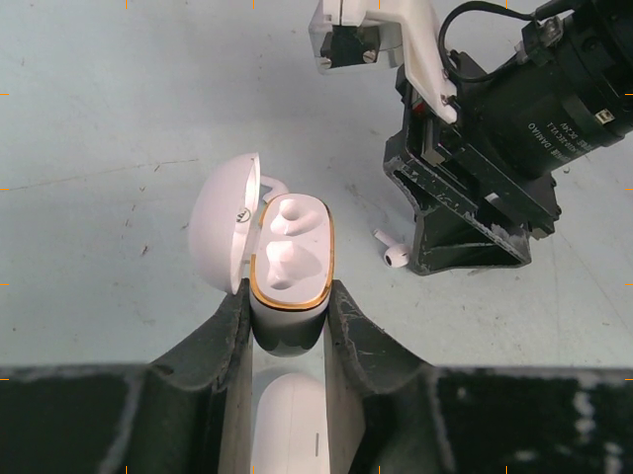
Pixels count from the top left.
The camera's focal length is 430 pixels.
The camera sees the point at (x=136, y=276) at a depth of twenty-three centimetres.
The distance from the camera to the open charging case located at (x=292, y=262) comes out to twelve centimetres.
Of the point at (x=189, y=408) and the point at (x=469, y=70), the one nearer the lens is the point at (x=189, y=408).
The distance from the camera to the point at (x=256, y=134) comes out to thirty-two centimetres.
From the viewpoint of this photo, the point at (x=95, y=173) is twenty-six centimetres away.
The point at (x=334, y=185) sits thirty-one centimetres from the camera.
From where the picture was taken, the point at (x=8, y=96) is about twenty-seven centimetres away.
